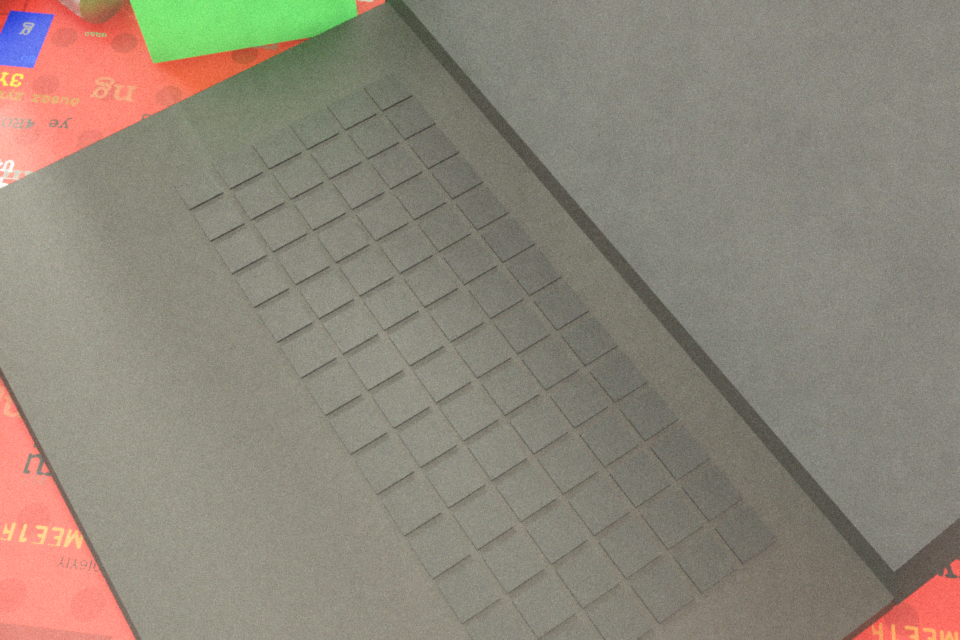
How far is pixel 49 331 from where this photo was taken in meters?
0.450

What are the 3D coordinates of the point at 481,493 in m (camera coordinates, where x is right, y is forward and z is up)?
(0.001, 0.417, -0.064)

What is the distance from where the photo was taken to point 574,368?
0.441 metres

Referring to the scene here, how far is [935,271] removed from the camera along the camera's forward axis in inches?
13.41

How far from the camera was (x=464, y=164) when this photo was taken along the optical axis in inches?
19.21

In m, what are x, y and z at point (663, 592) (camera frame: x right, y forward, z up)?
(0.065, 0.398, -0.096)

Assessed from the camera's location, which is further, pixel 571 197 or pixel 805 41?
pixel 571 197

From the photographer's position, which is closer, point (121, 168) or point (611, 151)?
point (611, 151)

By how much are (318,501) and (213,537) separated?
3.9 centimetres

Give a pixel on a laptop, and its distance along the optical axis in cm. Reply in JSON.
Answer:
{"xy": [513, 327], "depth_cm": 44.9}

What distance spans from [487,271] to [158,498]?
0.155 m

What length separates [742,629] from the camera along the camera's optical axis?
15.47 inches

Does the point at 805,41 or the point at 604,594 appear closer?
the point at 805,41

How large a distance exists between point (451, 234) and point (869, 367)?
178mm

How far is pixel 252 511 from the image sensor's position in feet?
1.357

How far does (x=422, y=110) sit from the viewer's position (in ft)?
1.647

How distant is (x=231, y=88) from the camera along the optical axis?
20.06 inches

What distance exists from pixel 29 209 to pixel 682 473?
0.291 metres
